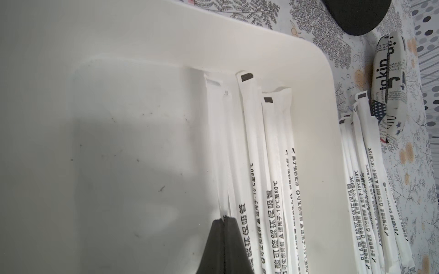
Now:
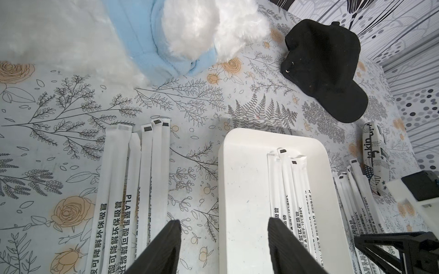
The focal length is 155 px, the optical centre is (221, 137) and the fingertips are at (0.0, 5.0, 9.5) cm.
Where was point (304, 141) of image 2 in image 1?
[292, 45]
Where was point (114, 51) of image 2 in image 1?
out of view
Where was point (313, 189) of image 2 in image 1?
[300, 143]
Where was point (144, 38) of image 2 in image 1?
out of view
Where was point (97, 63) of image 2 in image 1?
out of view
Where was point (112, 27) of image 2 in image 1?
out of view
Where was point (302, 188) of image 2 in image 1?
[282, 146]
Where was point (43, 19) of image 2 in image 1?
out of view
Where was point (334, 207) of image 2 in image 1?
[334, 168]
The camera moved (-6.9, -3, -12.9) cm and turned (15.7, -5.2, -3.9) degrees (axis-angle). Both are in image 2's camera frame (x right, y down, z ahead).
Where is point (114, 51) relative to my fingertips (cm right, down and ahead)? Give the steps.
In image 1: out of view, so can't triangulate
Estimated depth ≈ 13.5 cm
Right of the camera ≈ -9.4 cm
Down from the camera ≈ -7.1 cm
From the fingertips = (right, down, depth) - fingertips = (-9.4, -7.1, 13.5) - (0.0, 5.0, 9.5) = (-9.4, -12.1, 4.0) cm
Between the fingers? no
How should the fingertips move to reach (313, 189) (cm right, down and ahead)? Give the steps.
In image 1: (300, 143)
Lens distortion: small
Without the rotation = (300, 143) rotated by (-15.7, 5.2, 3.9) degrees = (322, 195)
Disparity in x = 322 - 313 = 9 px, too small to triangulate
Estimated depth ≈ 26.1 cm
Right of the camera ≈ 15.5 cm
Down from the camera ≈ 8.1 cm
From the fingertips = (right, down, depth) - fingertips = (15.5, 8.1, 26.1) - (0.0, 5.0, 9.5) = (15.5, 3.1, 16.6) cm
Between the fingers? no
